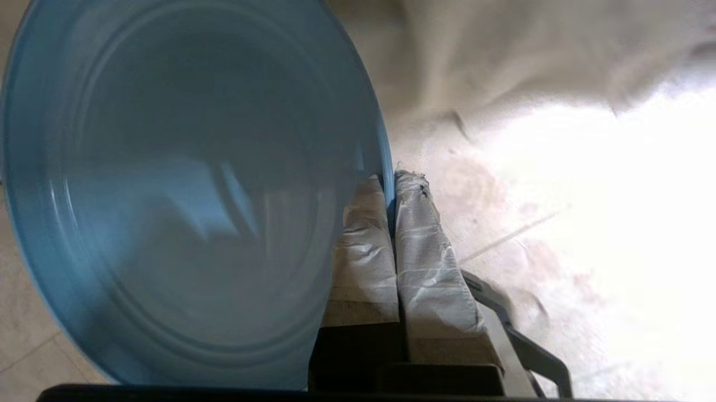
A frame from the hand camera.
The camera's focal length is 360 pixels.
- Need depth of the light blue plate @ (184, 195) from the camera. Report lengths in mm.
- 171 mm
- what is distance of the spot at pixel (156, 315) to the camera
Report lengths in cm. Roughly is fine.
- 18 cm
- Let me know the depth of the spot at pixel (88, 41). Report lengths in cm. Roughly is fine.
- 15 cm
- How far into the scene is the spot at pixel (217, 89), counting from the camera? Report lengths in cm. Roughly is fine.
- 16 cm
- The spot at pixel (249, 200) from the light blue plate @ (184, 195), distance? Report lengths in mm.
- 34 mm
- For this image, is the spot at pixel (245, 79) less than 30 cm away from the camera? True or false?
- true
